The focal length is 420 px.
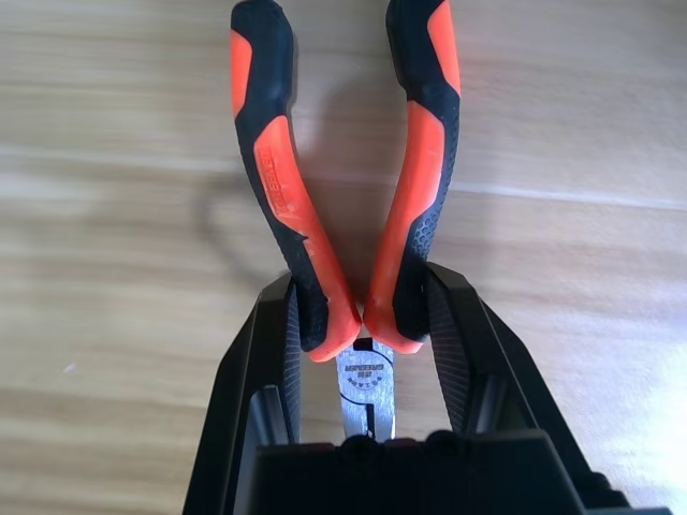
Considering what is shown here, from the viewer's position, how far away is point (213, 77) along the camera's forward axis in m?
0.124

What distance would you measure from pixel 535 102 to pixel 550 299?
63mm

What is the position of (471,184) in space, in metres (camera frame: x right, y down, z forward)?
(0.041, -0.022, 0.130)

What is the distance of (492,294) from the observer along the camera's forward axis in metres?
0.139

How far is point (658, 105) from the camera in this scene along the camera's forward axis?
0.122m

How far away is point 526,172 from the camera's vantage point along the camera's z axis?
128 millimetres

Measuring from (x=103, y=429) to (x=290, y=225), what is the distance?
0.378 feet

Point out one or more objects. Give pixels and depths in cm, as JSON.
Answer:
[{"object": "orange-and-black pliers", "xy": [421, 161], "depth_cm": 11.0}]

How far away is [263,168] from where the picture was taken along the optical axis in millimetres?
112

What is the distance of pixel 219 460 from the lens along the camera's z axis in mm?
67

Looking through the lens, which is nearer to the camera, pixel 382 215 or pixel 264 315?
pixel 264 315

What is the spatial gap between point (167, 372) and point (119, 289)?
0.034m

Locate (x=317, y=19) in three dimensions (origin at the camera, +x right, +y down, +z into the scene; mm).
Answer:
(-6, -67, 119)

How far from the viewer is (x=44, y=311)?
14.5cm

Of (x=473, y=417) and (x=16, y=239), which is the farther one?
(x=16, y=239)

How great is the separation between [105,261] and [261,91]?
0.079m

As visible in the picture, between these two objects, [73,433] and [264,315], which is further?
[73,433]

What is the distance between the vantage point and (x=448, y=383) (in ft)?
0.323
